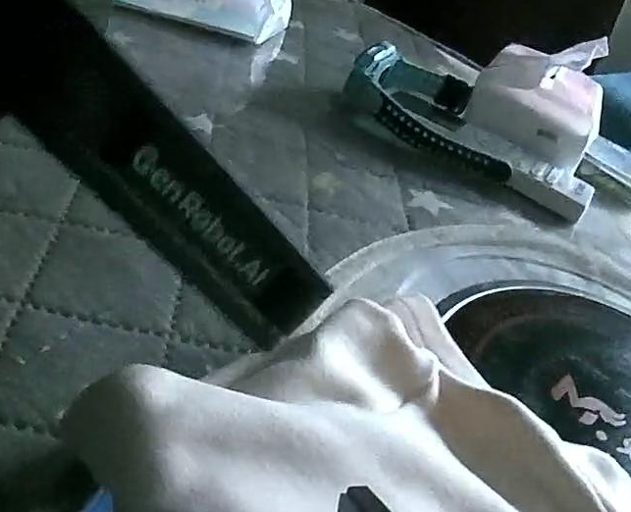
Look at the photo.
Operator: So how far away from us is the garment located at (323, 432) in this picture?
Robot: approx. 203 mm
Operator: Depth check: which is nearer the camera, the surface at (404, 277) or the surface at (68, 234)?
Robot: the surface at (68, 234)
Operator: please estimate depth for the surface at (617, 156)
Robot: approx. 548 mm
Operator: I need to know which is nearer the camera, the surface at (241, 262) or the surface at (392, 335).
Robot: the surface at (241, 262)
